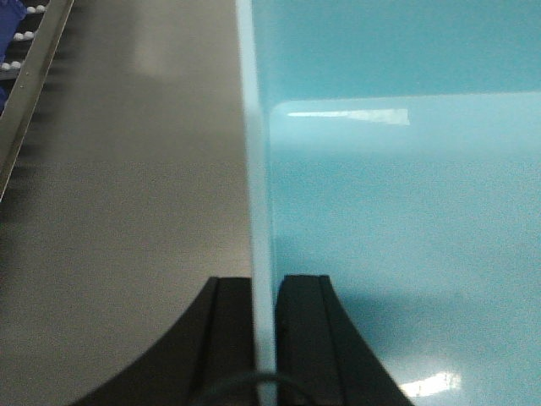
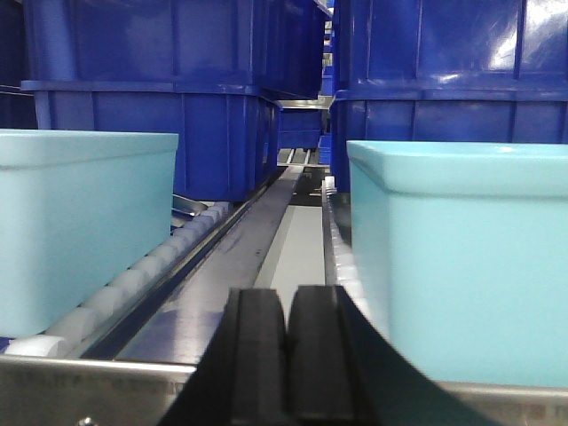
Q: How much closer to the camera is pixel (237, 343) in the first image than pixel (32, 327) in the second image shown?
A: 0.164 m.
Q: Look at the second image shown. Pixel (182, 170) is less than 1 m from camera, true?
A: Yes.
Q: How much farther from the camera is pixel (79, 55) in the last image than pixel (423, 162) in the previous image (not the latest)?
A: 0.415 m.
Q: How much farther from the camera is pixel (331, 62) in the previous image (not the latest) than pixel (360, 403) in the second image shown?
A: 0.107 m.
